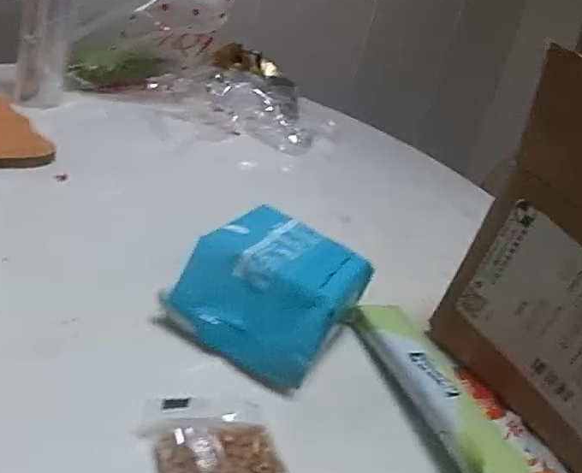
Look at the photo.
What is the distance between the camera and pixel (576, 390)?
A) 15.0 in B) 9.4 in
B
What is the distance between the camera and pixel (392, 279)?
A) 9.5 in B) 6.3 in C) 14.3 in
C
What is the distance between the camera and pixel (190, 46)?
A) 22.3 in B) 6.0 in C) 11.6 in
A
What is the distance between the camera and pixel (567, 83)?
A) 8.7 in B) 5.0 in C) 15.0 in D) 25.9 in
A
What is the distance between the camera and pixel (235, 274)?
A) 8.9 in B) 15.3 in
A
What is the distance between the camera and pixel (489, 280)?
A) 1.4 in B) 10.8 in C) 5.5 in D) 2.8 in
B
